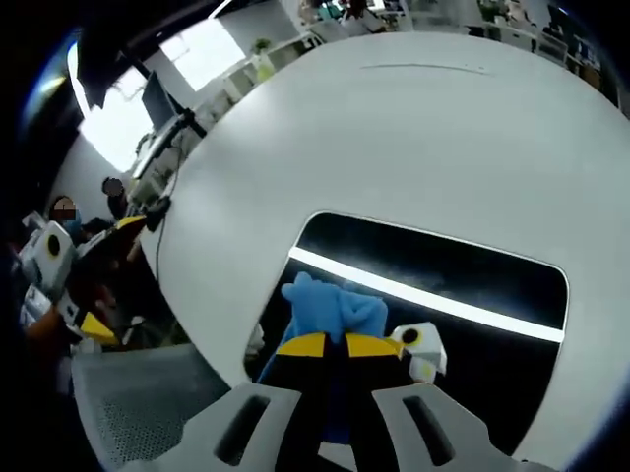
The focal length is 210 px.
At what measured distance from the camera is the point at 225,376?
14.7 centimetres

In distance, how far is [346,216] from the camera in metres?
0.169

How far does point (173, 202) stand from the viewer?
37.6 cm

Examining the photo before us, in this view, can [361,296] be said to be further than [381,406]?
Yes

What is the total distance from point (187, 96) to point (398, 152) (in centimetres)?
511.6

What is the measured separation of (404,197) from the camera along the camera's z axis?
0.162m

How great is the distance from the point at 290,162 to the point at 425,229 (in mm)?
177

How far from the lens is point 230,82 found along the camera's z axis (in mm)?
3119

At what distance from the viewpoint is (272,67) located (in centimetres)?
258.6

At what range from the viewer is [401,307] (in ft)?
0.402

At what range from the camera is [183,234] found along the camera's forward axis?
0.282 m

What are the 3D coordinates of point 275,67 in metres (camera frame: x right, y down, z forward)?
(-0.896, -3.034, 2.600)

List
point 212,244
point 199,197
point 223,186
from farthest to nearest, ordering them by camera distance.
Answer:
point 199,197
point 223,186
point 212,244

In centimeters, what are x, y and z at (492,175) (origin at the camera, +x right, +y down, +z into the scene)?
(15.0, -5.9, 13.6)

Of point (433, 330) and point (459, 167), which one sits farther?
point (459, 167)

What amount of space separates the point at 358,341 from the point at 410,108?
0.883ft

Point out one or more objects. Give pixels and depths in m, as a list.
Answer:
- smooth white round table (413,147): 0.182 m
- crumpled blue cleaning cloth (333,307): 0.112 m

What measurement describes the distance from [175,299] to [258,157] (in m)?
0.239
